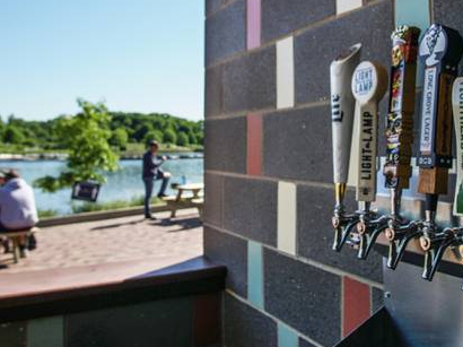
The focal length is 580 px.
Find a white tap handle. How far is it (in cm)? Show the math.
Location: (368, 124)
Opposite edges: (366, 201), (369, 61)
Span in the image = sqrt((369 - 366)^2 + (201 - 61)^2) = 140 px
True span ≈ 28.3 cm
Depth = focal length * true span / span in the image = 580 * 28.3 / 140 = 117.2 cm
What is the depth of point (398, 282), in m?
1.254
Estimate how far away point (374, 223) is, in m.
1.140
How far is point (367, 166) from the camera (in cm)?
117.1
